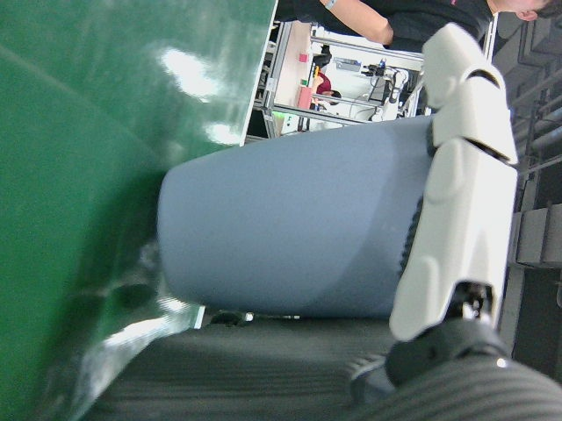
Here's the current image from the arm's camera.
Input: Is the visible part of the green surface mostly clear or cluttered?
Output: Mostly clear
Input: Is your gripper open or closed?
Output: Partly closed, around an object
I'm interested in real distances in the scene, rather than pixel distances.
Input: The spot at pixel (96, 191) from the spot at pixel (227, 387), distance?
Output: 7.8cm
Input: Work out how far the cup located at (290, 238) is from the camera's viewpoint.
Output: 11.5cm
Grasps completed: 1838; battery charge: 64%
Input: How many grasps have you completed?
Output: I have completed 1838 grasps.
Input: How far is the spot at pixel (435, 31) located from the cup located at (290, 238)?
Output: 120.3cm
Input: Distance from the spot at pixel (278, 228) to the spot at pixel (229, 77)?
Output: 14.6cm
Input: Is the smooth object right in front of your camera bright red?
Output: No, it's blue-grey
